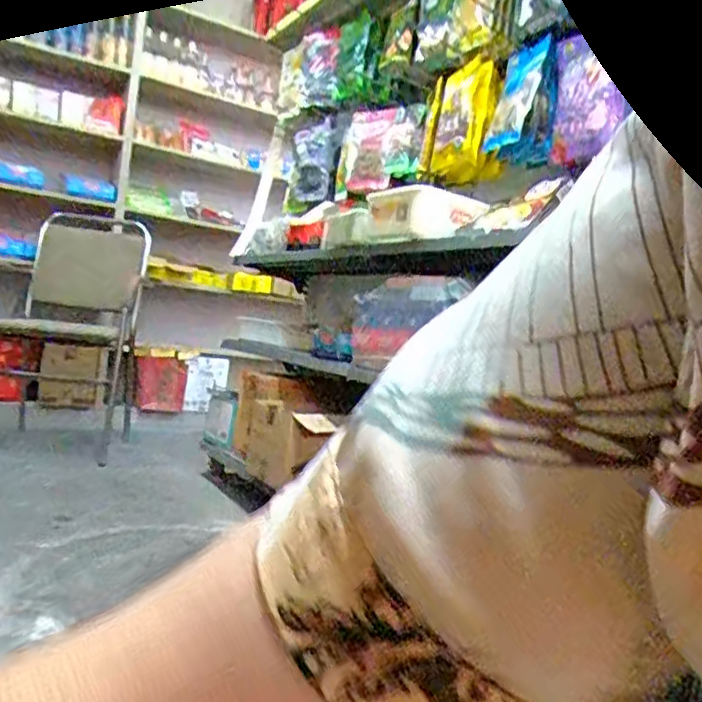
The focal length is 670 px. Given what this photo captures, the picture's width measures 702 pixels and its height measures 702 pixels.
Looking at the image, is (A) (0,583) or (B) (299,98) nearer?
(A) (0,583)

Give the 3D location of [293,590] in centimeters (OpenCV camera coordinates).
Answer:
(-1.2, 4.8, 13.5)

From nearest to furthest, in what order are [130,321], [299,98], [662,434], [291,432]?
[662,434] → [291,432] → [299,98] → [130,321]

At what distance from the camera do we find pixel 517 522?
4.98 inches

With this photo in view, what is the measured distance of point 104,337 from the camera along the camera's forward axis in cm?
278.2

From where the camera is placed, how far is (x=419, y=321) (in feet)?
4.758

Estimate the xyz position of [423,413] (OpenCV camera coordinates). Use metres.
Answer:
(0.015, 0.013, 0.143)

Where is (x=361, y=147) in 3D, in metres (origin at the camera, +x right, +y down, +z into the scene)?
(0.031, -0.596, 1.962)

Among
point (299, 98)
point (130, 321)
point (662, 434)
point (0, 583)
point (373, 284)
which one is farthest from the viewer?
point (130, 321)

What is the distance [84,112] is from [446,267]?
5.752ft

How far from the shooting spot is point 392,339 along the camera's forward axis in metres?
1.501

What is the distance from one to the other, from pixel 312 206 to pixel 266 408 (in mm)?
757

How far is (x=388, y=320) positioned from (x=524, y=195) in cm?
39.3

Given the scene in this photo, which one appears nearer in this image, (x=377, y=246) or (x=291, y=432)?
(x=377, y=246)

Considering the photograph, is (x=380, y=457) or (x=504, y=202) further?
(x=504, y=202)

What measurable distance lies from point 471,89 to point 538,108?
0.199m

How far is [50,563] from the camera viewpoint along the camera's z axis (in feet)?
5.009

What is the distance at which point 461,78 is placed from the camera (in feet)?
5.131

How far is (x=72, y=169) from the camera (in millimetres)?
2459

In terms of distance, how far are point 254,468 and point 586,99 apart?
120.7cm

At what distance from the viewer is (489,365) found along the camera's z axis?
0.144 meters

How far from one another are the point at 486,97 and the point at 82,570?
1.437 metres

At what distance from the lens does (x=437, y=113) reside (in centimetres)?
164.0
